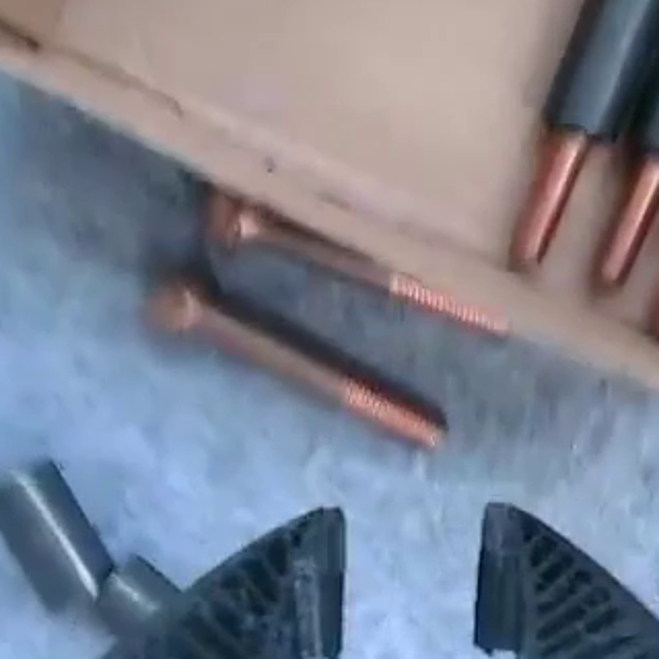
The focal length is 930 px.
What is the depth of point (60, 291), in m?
0.229
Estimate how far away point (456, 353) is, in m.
0.227
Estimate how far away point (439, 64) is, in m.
0.218
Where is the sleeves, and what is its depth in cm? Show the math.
Pixel: (64, 544)
Opposite edges: (11, 473), (92, 604)
Span in the image = sqrt((92 - 11)^2 + (604 - 473)^2) = 154 px
Actual span ≈ 3.7 cm
Distance from the camera = focal length * actual span / span in the image = 930 * 3.7 / 154 = 22.3 cm
